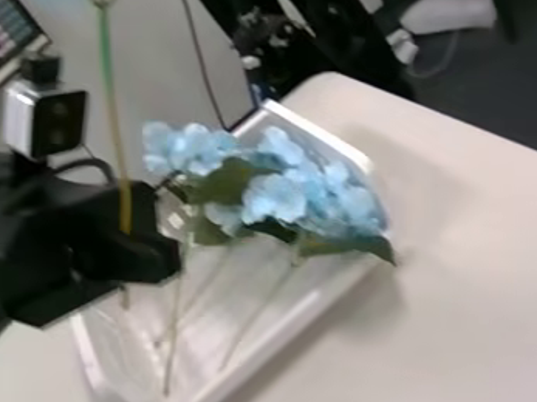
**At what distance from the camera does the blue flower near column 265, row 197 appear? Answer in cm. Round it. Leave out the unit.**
65

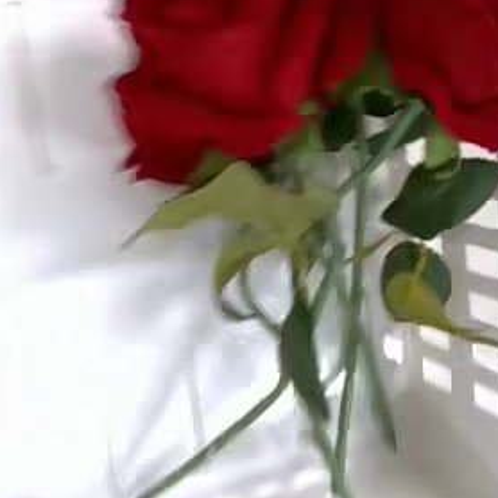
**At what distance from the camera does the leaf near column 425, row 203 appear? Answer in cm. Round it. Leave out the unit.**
28

